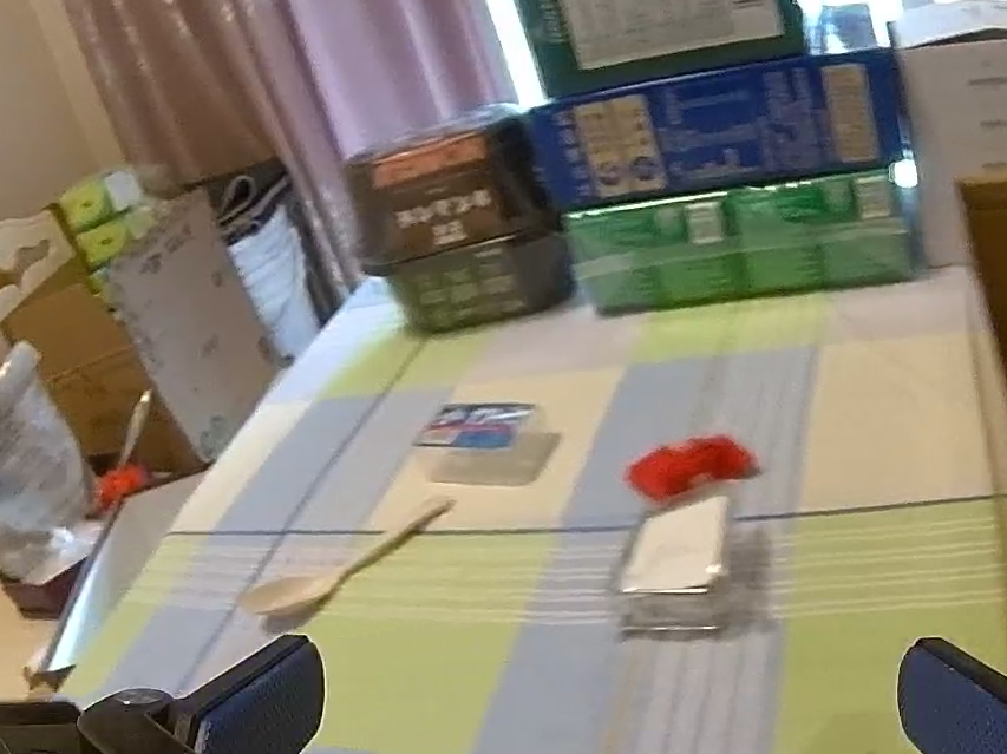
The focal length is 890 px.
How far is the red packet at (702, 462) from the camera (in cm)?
52.2
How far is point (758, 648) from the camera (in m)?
0.411
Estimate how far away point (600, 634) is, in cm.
44.7
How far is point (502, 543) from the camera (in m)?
0.530
